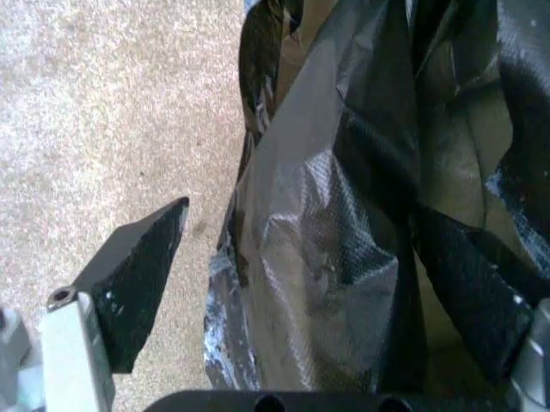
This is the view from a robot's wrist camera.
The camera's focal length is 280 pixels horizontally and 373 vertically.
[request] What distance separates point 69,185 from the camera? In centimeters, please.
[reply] 34.0
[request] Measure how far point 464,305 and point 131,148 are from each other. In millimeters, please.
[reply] 371
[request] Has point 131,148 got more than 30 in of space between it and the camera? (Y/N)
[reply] N
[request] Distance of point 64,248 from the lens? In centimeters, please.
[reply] 32.7
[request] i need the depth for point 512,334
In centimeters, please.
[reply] 7.4
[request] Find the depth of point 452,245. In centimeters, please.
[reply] 9.7
